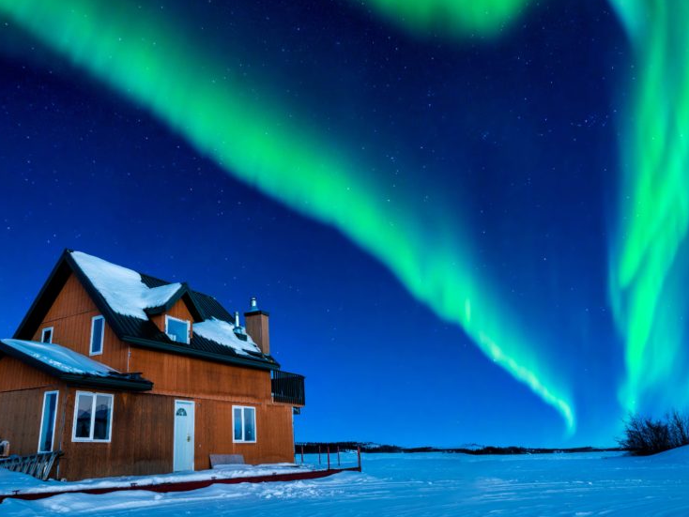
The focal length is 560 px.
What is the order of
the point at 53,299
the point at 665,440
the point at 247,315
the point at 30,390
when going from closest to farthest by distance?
the point at 30,390, the point at 53,299, the point at 247,315, the point at 665,440

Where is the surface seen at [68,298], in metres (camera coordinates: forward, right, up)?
(22.23, -10.82, -1.57)

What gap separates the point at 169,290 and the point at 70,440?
690 cm

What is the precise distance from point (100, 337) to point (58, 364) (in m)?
3.53

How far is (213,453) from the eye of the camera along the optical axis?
22463 mm

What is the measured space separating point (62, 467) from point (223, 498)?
18.2 ft

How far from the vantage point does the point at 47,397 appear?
17501 millimetres

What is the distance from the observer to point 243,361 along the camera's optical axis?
80.0 ft

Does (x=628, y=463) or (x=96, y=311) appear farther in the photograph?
(x=628, y=463)

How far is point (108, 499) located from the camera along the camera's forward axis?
44.1ft

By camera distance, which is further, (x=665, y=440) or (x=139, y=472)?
(x=665, y=440)

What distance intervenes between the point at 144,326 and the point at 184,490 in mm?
6719

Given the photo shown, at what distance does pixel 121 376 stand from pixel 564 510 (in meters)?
14.0

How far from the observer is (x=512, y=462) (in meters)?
43.3

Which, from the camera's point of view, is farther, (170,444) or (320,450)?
(320,450)

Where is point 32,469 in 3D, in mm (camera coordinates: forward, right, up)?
(16130, -8759, -5911)

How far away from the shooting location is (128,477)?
17.9 meters

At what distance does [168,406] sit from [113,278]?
5874 millimetres

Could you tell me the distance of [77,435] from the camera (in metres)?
17.3

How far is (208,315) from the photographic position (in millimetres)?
26999

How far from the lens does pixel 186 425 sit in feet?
70.3

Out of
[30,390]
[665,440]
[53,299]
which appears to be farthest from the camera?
[665,440]

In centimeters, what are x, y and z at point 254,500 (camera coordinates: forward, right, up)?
(1398, -219, -589)
